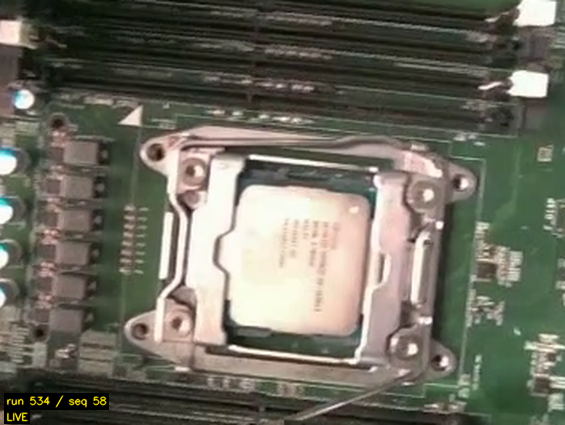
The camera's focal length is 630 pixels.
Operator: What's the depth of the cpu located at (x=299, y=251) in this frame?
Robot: By my estimate, the cpu located at (x=299, y=251) is 19.2 centimeters from the camera.
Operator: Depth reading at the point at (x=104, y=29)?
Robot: The camera is separated from the point at (x=104, y=29) by 19.6 centimeters.
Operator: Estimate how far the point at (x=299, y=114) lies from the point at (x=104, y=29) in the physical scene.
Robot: Taking depth into account, the point at (x=104, y=29) and the point at (x=299, y=114) are 6.6 centimeters apart.
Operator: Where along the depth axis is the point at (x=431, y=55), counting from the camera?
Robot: In camera coordinates, the point at (x=431, y=55) has a depth of 19.3 centimeters.
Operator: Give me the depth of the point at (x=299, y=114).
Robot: The distance from the camera to the point at (x=299, y=114) is 19.6 centimeters.
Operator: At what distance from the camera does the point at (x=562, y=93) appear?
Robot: Measured from the camera, the point at (x=562, y=93) is 19.7 centimeters away.
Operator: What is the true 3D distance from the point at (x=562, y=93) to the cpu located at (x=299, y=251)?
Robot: The point at (x=562, y=93) and the cpu located at (x=299, y=251) are 9.7 centimeters apart.
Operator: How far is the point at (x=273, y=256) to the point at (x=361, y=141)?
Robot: Between the point at (x=273, y=256) and the point at (x=361, y=141), the distance is 4.5 centimeters.
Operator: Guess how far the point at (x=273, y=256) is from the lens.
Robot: The point at (x=273, y=256) sits 19.2 centimeters from the camera.
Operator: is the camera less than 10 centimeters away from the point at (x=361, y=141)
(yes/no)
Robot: No.
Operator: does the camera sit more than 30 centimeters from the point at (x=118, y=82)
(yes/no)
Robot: No.
